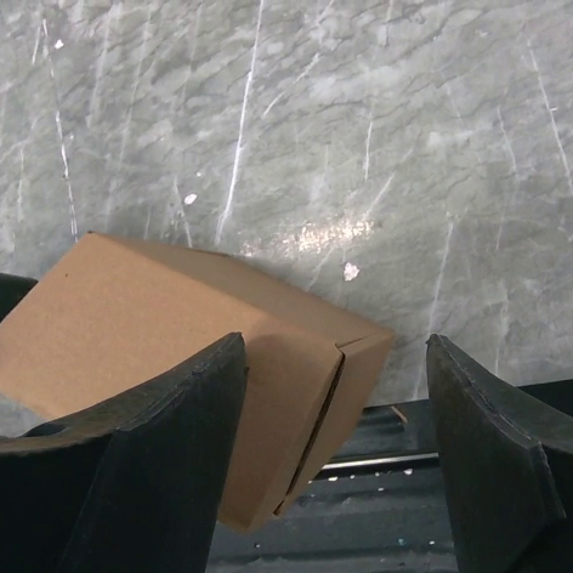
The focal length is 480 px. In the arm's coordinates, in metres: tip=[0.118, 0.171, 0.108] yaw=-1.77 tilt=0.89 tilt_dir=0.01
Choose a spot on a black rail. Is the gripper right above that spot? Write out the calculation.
Black rail: pixel (380, 512)
Where the gripper would land: (339, 346)
Gap right in the image ≈ -0.007 m (measured parallel to the ground, though from here the point appears right of the landing spot)
Gap up in the image ≈ -0.100 m
Image right, in the arm's axes = (cos(yaw), sin(yaw)) = (cos(-1.77), sin(-1.77)) = (-0.198, -0.980)
Image up, in the arm's axes = (-sin(yaw), cos(yaw)) = (0.980, -0.198)
Move = gap right × image right + gap up × image up = -0.007 × (-0.198, -0.980) + (-0.100) × (0.980, -0.198) = (-0.097, 0.027) m
New position = tip + move = (0.118, 0.171) + (-0.097, 0.027) = (0.021, 0.198) m
Length of the move = √((-0.097)² + 0.027²) = 0.101 m
Lined up (within 0.02 m)? 0.101 ≥ 0.02, so no
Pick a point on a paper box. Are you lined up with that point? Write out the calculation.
Paper box: pixel (137, 334)
Where the gripper would land: (339, 346)
Gap right in the image ≈ -0.064 m
Gap up in the image ≈ 0.003 m
Image right, in the arm's axes = (cos(yaw), sin(yaw)) = (cos(-1.77), sin(-1.77)) = (-0.198, -0.980)
Image up, in the arm's axes = (-sin(yaw), cos(yaw)) = (0.980, -0.198)
Move = gap right × image right + gap up × image up = -0.064 × (-0.198, -0.980) + 0.003 × (0.980, -0.198) = (0.016, 0.062) m
New position = tip + move = (0.118, 0.171) + (0.016, 0.062) = (0.134, 0.233) m
Length of the move = √(0.016² + 0.062²) = 0.064 m
Lined up (within 0.02 m)? 0.064 ≥ 0.02, so no
